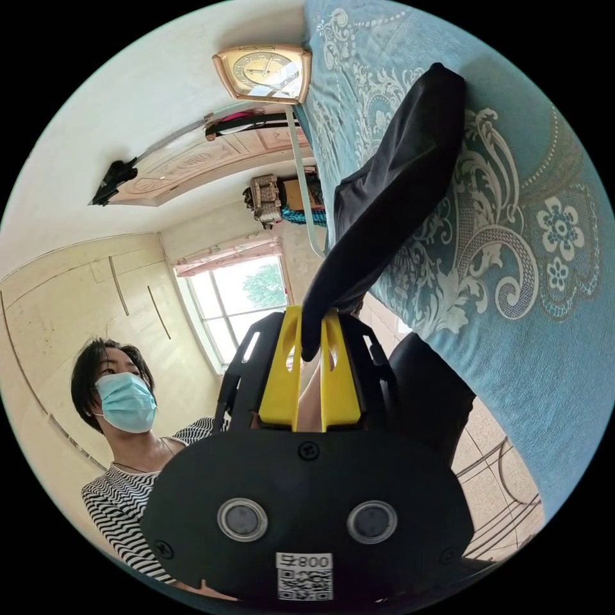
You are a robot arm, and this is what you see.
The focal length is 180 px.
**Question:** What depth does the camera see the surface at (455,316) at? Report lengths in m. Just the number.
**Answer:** 0.150

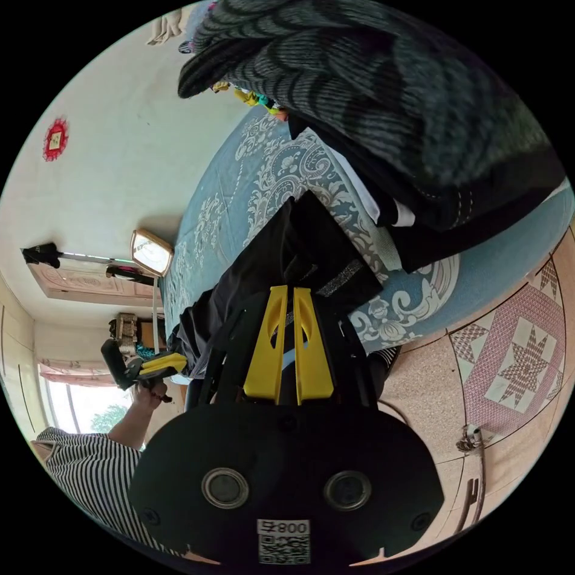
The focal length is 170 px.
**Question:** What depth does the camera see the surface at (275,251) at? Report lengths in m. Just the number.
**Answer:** 0.295

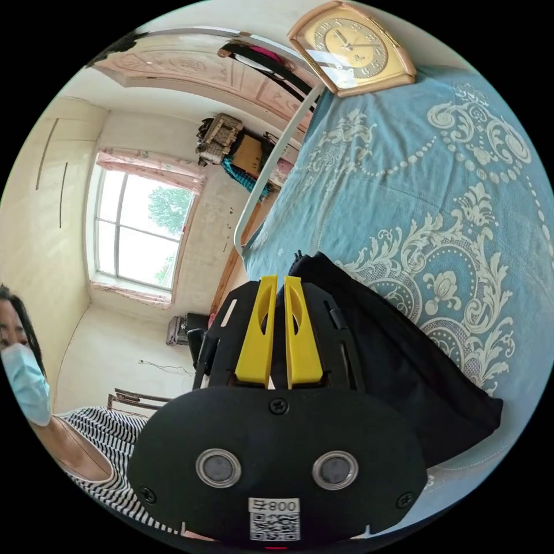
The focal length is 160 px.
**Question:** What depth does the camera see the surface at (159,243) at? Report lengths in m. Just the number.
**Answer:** 2.803

